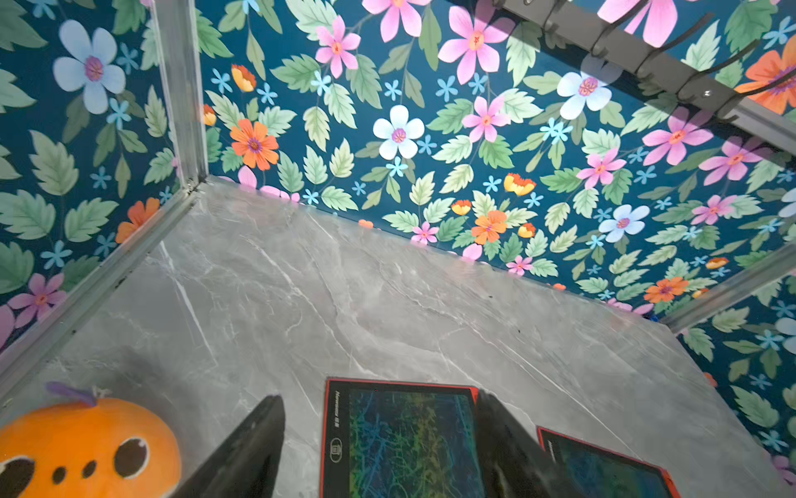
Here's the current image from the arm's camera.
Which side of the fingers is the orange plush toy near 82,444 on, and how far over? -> left 0.196 meters
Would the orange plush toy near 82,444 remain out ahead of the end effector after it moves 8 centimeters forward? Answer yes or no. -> no
